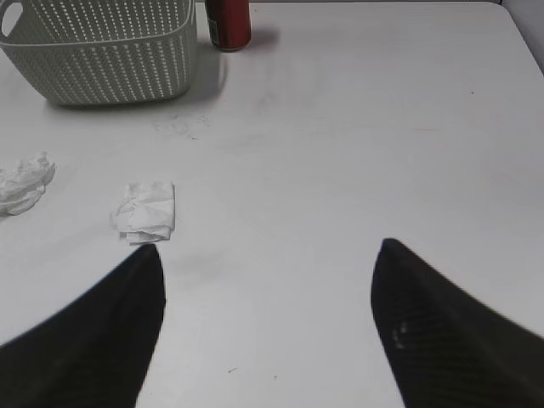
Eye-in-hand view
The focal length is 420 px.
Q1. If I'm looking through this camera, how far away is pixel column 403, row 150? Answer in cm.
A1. 42.9

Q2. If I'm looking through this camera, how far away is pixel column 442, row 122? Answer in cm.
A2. 45.2

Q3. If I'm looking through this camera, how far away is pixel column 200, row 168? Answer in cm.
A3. 42.6

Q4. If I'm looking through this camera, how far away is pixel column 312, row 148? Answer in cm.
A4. 43.7

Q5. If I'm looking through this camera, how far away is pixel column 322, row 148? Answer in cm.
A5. 43.7

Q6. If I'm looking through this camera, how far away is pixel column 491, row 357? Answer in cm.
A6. 6.7

